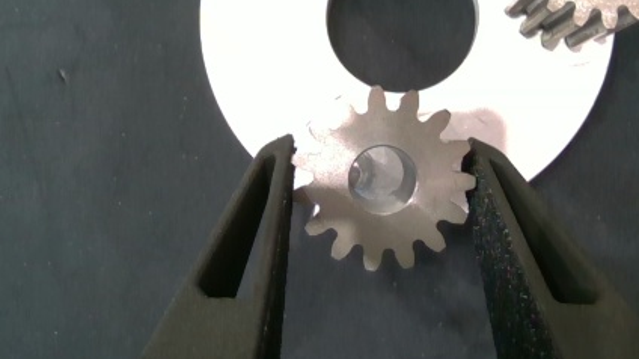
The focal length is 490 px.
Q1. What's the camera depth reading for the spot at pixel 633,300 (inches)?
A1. ~6.7 inches

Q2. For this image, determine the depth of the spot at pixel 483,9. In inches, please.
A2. ~6.3 inches

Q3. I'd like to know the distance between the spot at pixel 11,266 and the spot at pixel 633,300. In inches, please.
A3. ~9.0 inches

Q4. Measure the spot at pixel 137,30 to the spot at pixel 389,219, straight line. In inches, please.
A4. ~4.9 inches

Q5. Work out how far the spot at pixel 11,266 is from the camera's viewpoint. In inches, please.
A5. ~7.5 inches

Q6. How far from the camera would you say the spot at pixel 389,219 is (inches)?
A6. ~4.3 inches

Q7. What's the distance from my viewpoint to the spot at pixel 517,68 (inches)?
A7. ~6.3 inches

